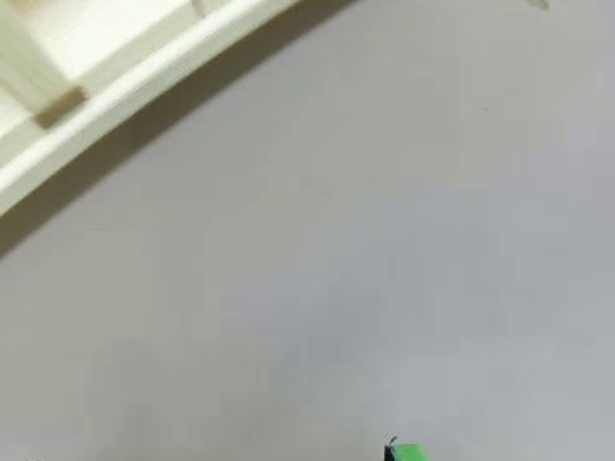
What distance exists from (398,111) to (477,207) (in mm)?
54

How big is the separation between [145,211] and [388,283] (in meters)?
0.10

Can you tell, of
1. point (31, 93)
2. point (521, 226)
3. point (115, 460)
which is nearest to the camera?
point (31, 93)

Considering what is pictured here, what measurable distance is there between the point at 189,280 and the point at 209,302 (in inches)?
0.49

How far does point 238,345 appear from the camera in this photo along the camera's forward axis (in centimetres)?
24.0

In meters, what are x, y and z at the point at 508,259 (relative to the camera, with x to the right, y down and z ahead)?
(0.085, 0.011, 0.250)

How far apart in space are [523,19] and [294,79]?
118mm

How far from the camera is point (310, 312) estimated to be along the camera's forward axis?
9.59 inches

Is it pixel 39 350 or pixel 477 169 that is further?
pixel 477 169

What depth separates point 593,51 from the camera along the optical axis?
27.4 cm

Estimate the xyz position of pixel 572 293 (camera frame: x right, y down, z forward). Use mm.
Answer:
(115, 25, 247)

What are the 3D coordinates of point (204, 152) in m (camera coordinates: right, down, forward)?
(-0.043, -0.034, 0.257)

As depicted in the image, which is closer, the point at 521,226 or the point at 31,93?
the point at 31,93

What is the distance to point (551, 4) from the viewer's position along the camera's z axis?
0.914 feet

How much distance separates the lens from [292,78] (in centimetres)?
26.5

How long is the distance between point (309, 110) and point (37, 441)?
0.604 ft

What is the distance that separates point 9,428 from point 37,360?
3.3cm

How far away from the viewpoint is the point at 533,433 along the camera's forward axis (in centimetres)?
23.4

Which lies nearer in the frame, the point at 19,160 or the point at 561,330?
the point at 19,160

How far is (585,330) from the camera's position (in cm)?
24.4

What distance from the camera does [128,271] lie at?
0.24 meters

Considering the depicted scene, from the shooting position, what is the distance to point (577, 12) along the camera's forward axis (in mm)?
278

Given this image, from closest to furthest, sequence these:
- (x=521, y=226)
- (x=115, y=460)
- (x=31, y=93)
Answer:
1. (x=31, y=93)
2. (x=115, y=460)
3. (x=521, y=226)
